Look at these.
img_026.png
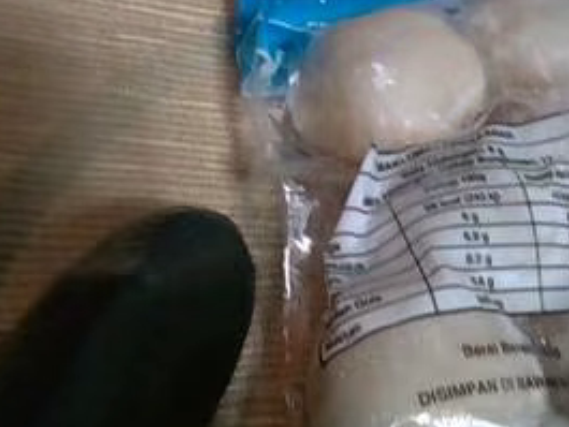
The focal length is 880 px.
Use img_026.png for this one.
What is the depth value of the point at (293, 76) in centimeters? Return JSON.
{"result_cm": 13.1}
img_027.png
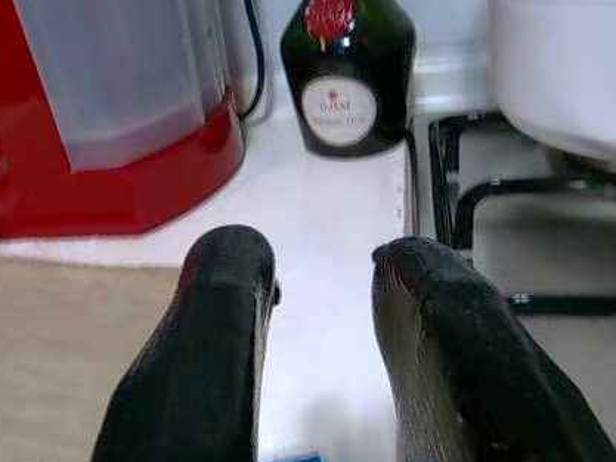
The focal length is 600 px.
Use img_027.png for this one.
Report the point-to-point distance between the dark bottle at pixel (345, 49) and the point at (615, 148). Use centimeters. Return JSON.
{"result_cm": 19.2}
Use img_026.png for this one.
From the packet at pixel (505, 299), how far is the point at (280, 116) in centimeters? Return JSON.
{"result_cm": 4.7}
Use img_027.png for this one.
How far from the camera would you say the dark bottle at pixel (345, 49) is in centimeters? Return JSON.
{"result_cm": 41.5}
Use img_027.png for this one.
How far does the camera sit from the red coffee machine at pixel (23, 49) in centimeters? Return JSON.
{"result_cm": 33.5}
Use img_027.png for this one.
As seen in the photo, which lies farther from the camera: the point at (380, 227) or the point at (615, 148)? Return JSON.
{"result": "point at (380, 227)"}
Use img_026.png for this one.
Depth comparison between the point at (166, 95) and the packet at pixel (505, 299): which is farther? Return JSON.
{"result": "point at (166, 95)"}
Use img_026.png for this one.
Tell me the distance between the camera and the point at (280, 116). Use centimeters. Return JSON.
{"result_cm": 12.9}
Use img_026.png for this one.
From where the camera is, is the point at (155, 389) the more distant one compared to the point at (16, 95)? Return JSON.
{"result": false}
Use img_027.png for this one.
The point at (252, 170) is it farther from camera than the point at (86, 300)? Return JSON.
{"result": true}
